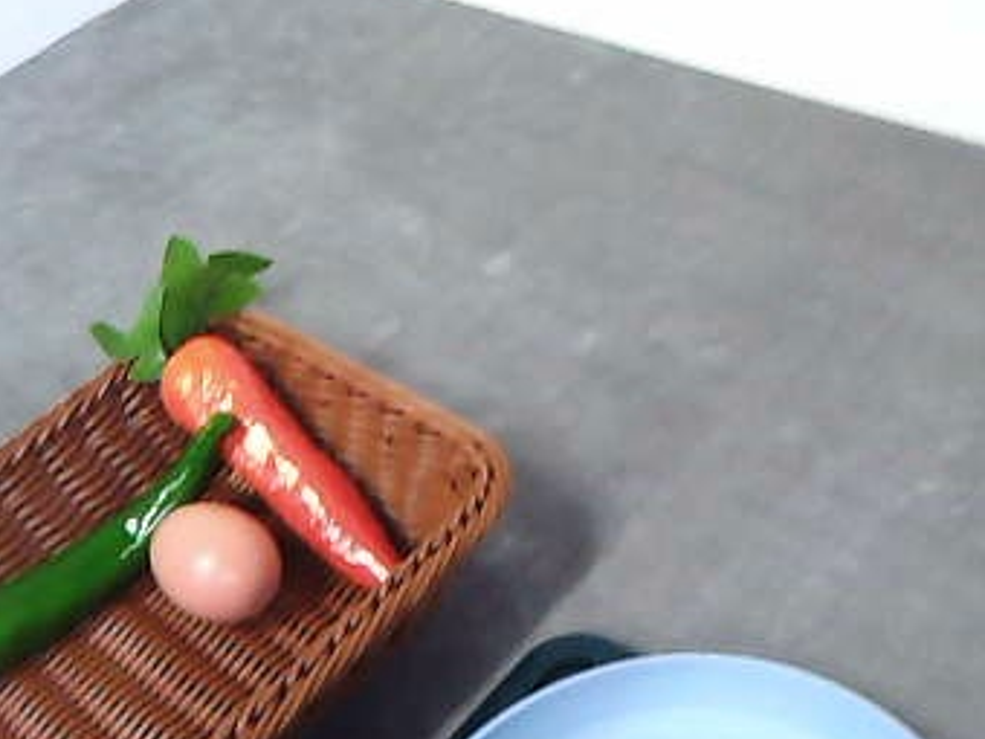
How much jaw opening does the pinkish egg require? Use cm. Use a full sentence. A gripper closing on the pinkish egg needs an opening of about 4.8 centimeters.
